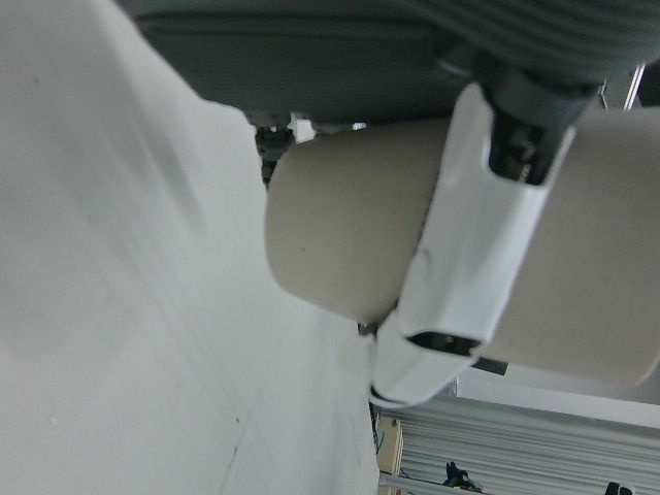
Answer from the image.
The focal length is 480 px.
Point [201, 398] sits 363 millimetres from the camera.
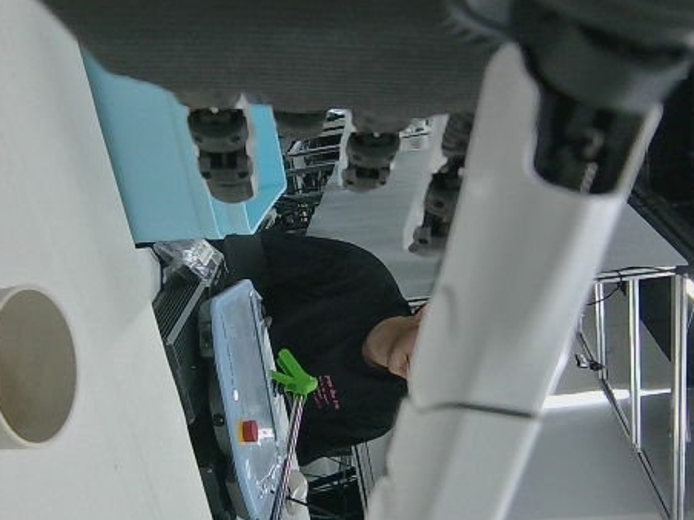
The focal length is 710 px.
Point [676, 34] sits 67 millimetres from the camera.
